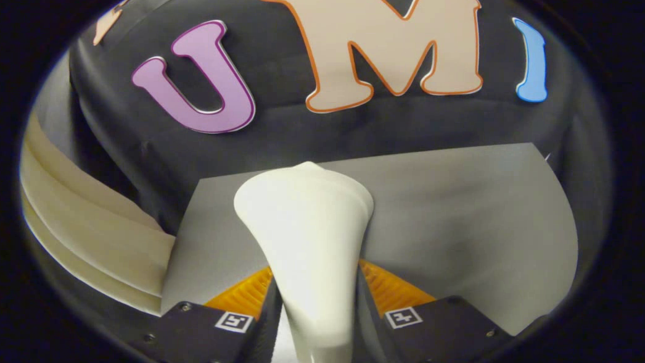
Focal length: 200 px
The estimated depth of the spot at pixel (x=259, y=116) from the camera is 37.8 cm.
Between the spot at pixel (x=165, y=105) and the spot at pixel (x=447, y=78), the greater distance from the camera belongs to the spot at pixel (x=165, y=105).
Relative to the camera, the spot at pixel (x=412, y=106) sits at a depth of 34.7 cm.
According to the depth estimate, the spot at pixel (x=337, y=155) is 47.4 cm from the camera.
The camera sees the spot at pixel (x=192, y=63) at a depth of 25.1 cm.
